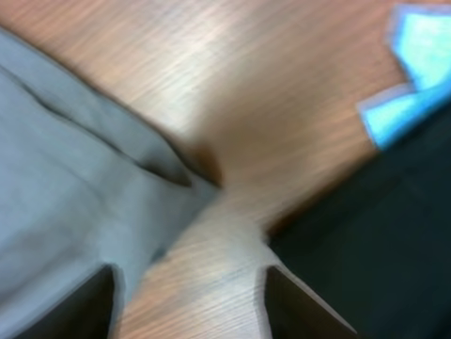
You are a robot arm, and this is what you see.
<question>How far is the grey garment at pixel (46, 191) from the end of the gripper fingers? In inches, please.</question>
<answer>6.2</answer>
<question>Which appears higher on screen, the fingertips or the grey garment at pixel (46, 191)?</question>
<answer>the grey garment at pixel (46, 191)</answer>
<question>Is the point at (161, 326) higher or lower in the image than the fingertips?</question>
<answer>lower</answer>
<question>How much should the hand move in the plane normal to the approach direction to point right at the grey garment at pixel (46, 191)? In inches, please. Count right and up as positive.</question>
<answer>(-4.0, -1.3)</answer>
